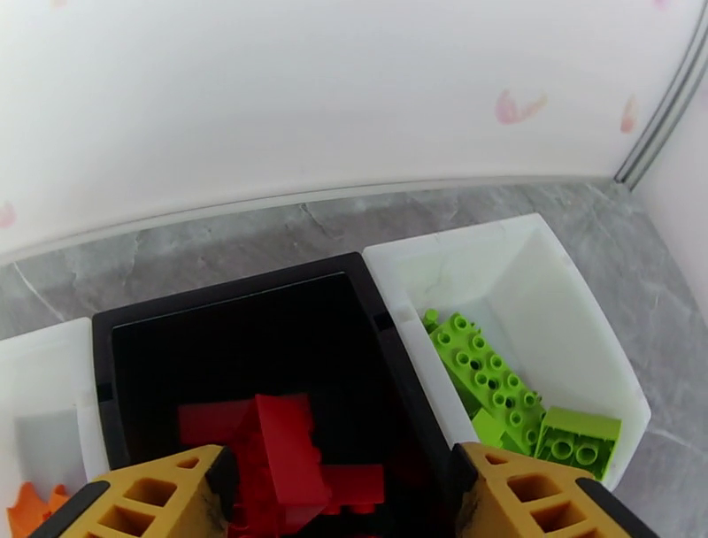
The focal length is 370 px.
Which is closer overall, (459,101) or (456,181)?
(459,101)

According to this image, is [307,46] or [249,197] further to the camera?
[249,197]

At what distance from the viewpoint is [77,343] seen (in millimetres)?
118

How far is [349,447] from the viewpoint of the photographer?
0.538 ft

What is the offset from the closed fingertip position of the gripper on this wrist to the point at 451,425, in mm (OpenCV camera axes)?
(37, 5, 34)

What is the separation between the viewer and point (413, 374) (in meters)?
0.133

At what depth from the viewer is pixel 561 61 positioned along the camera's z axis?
251 mm

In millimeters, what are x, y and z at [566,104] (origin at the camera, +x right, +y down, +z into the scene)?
(237, -186, 300)

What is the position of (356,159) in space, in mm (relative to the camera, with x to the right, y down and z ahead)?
(11, -101, 297)

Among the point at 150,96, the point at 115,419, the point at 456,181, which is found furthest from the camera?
the point at 456,181

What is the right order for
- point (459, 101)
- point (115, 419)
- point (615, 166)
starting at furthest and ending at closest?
point (615, 166) > point (459, 101) > point (115, 419)

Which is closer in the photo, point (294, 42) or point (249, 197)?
point (294, 42)

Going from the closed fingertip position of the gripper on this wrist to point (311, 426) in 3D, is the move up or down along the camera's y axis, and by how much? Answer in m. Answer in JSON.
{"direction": "down", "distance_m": 0.018}

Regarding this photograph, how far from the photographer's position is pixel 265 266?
24.3cm

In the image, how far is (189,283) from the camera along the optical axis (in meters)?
0.228

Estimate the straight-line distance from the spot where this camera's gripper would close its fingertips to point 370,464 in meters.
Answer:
0.076

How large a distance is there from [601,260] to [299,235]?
0.295 m

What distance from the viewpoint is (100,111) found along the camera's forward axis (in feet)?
0.601

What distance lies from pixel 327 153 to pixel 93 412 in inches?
9.66

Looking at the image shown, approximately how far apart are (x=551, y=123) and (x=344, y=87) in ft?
0.784

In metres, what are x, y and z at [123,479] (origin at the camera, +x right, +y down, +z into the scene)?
(-0.050, 0.045, 0.063)

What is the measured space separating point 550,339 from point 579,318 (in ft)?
0.095

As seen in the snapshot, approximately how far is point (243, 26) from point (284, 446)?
0.225 metres

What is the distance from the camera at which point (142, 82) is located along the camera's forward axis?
0.595 feet

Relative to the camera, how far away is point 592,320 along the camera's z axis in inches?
6.48

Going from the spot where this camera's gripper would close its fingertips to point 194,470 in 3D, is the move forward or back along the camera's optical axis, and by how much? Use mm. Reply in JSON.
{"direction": "back", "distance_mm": 18}

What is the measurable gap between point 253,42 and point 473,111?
0.641 feet
